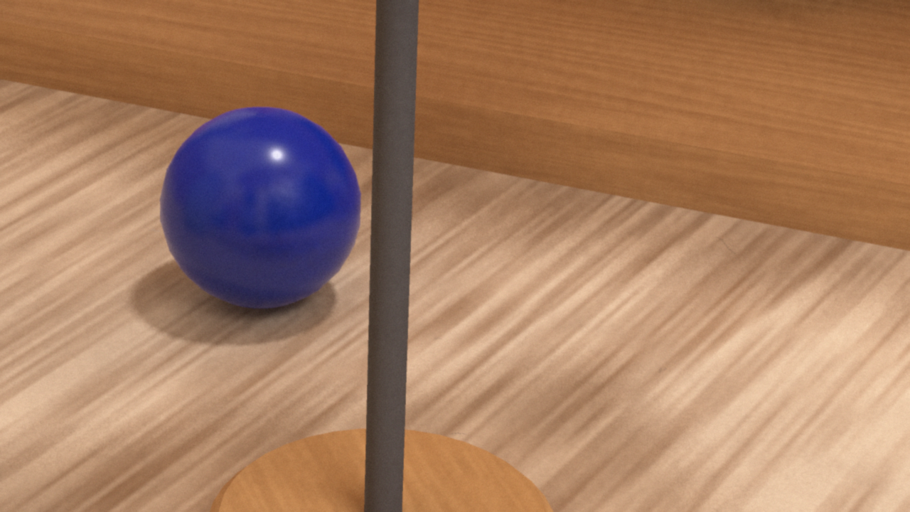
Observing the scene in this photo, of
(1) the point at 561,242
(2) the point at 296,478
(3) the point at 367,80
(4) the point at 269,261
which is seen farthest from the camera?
(3) the point at 367,80

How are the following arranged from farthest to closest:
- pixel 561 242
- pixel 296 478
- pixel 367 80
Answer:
pixel 367 80 → pixel 561 242 → pixel 296 478

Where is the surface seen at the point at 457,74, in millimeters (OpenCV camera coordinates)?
(1, -42, 543)

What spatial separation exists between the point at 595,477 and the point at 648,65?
156 millimetres

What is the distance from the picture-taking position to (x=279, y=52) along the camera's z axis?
550 mm

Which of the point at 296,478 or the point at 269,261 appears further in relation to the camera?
the point at 269,261

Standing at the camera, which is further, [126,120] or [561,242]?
[126,120]

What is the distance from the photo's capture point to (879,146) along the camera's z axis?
516 mm

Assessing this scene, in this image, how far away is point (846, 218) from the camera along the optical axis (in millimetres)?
508

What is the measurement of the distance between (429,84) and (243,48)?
0.047m

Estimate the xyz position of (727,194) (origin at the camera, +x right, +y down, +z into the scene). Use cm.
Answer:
(5.9, -1.3, 51.5)

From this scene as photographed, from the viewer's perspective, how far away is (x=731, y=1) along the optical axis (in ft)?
1.937

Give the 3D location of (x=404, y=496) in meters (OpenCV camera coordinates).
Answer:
(-0.008, 0.041, 0.400)

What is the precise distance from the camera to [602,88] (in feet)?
1.767

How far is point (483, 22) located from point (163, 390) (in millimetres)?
165

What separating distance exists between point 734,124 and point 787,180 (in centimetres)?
2.2

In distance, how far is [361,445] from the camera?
413 mm

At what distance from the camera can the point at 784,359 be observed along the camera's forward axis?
0.462m

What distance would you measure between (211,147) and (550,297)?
3.05 inches

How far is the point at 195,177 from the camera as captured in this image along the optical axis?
0.452m

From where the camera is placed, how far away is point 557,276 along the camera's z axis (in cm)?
48.9

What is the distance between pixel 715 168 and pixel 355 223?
0.092 metres
